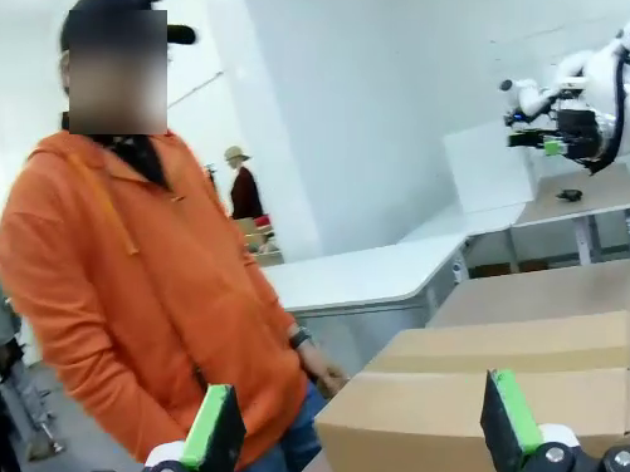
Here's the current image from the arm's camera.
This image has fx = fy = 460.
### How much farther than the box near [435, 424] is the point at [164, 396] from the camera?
Roughly 0.17 m

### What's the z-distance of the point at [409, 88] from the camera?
Roughly 2.82 m

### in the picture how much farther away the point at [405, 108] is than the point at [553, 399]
Roughly 2.36 m

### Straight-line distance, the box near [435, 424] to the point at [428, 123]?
Roughly 2.78 m

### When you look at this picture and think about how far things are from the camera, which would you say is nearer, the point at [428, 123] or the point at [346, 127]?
The point at [346, 127]

